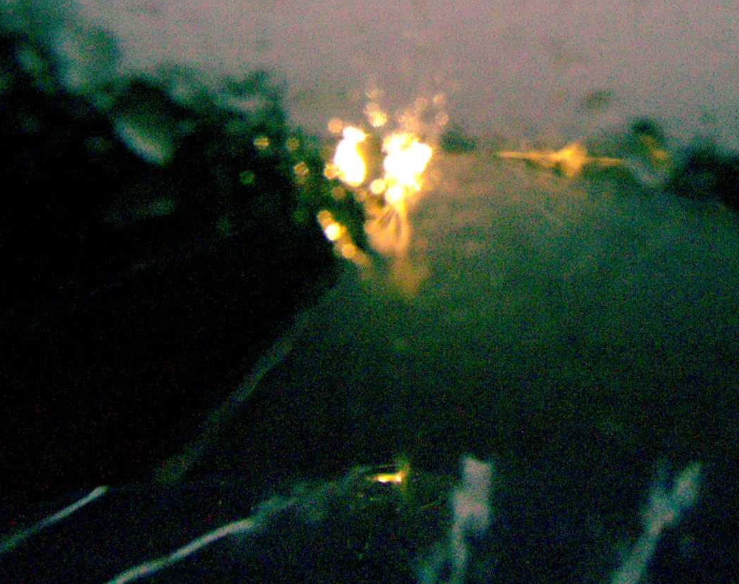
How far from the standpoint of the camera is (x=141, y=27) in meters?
11.2

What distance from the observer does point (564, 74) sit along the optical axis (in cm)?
270

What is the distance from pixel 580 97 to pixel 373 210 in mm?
13537

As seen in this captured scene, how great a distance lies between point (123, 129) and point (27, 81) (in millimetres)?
7533

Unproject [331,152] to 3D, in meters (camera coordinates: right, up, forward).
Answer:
(-4.48, 16.81, 79.05)

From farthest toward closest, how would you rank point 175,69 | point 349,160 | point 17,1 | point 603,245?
point 349,160 > point 175,69 > point 603,245 > point 17,1

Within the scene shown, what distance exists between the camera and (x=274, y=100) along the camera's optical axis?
1230 inches

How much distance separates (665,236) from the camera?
9548mm

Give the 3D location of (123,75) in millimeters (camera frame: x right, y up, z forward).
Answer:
(-4828, 4282, 13089)

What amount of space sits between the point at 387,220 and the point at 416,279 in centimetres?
611

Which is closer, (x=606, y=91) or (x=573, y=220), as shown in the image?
(x=606, y=91)

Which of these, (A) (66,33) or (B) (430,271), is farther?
(A) (66,33)

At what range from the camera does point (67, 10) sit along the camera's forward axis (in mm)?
8815

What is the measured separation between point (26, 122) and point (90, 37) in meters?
2.65

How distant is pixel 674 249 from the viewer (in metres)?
8.47

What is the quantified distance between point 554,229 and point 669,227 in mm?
1979

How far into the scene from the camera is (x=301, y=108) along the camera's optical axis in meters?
32.6

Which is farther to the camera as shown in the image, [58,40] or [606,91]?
[58,40]

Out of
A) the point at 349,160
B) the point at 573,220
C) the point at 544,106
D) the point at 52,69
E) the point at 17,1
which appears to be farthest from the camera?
the point at 349,160

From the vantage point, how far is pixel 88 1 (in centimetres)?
946

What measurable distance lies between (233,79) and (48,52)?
2218 centimetres

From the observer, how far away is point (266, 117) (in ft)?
99.9

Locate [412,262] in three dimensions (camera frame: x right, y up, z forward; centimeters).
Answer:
(63, 38, 896)
